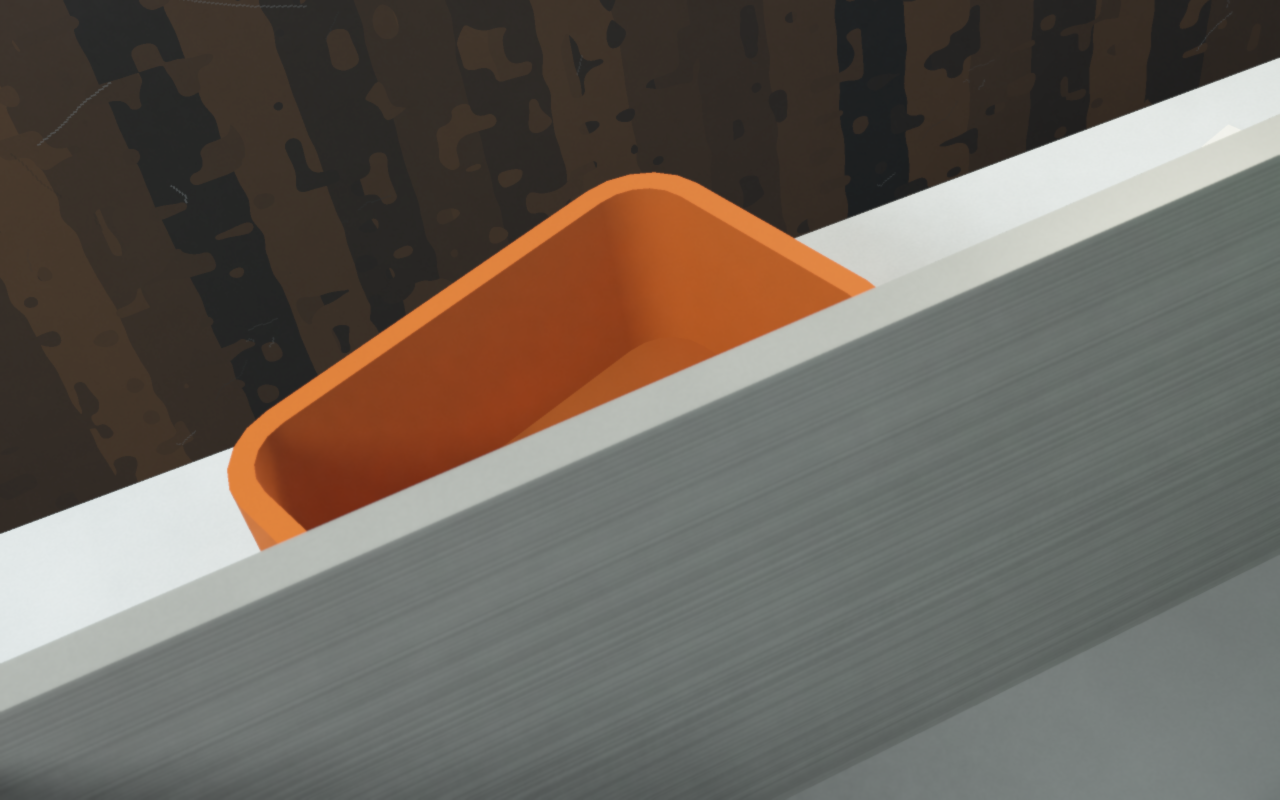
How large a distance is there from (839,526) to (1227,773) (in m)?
0.104

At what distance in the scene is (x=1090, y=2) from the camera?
70.1 cm

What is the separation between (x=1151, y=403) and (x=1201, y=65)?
533mm

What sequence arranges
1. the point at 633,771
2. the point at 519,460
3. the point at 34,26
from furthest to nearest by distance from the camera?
the point at 34,26 → the point at 633,771 → the point at 519,460

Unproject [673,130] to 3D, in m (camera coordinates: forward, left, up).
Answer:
(0.662, -0.014, 0.113)

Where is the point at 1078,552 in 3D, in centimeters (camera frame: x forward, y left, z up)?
(29.9, -8.3, -2.9)

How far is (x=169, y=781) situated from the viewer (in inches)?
9.08

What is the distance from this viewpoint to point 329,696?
0.234m

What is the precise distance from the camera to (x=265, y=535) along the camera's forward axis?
31.6 cm

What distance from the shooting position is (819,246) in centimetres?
42.8

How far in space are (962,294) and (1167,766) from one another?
124mm

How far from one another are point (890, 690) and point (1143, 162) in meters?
0.200

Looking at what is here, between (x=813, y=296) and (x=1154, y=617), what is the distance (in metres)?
0.099

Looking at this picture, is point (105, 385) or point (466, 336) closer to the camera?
point (466, 336)

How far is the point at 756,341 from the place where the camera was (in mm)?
235

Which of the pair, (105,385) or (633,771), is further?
(105,385)

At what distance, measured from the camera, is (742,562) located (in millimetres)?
256

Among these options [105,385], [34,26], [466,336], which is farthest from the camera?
[105,385]

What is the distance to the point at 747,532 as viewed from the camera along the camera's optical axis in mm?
251

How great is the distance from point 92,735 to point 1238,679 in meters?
0.219

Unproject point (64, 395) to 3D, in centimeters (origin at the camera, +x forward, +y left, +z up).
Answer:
(63.6, 23.1, 0.2)

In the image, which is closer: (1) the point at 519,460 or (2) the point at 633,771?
(1) the point at 519,460

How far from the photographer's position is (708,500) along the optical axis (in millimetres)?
242
